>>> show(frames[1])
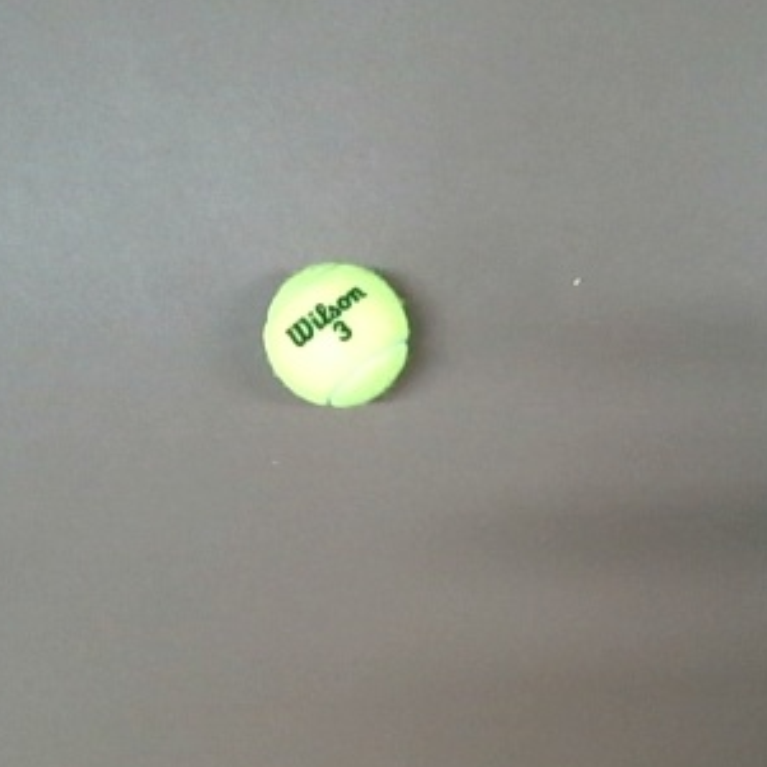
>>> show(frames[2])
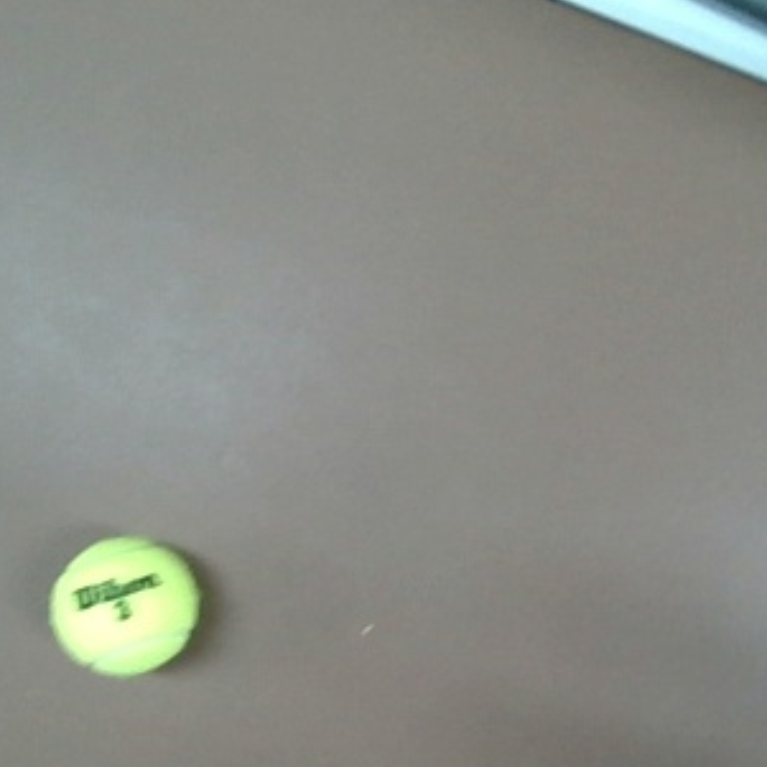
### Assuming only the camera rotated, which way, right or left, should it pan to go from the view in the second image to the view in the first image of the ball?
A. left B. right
A

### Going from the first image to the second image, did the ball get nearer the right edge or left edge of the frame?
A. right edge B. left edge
B

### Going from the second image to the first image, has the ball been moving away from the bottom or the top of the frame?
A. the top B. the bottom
B

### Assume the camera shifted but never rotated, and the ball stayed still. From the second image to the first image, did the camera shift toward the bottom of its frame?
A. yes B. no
A

